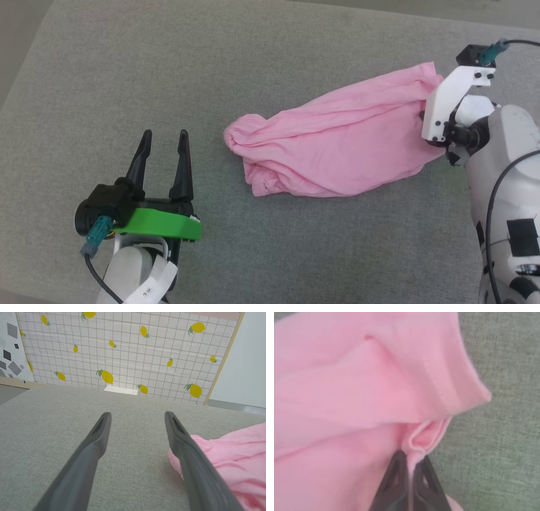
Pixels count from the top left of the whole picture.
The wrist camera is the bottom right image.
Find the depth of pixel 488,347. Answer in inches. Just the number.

4.1

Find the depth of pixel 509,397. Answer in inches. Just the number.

3.9

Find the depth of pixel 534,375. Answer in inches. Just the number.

3.9

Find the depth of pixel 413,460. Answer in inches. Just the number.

3.6

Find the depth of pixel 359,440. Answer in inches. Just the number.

3.9

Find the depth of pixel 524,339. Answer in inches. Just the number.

4.0

